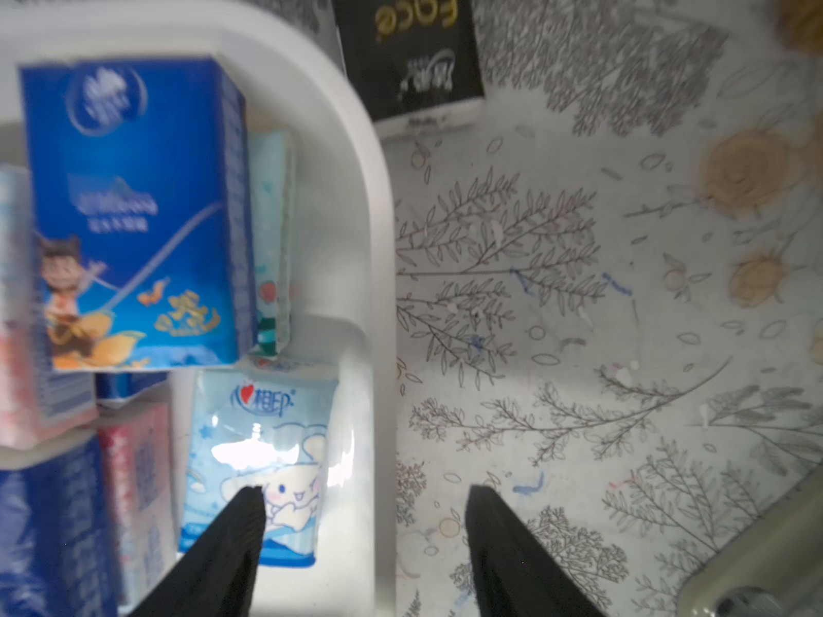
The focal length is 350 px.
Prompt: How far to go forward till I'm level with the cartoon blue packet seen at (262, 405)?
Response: 35 millimetres

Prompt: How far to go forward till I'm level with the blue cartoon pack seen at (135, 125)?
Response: 31 millimetres

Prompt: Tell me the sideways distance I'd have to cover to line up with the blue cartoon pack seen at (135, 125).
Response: 57 millimetres to the left

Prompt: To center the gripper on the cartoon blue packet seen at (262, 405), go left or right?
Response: left

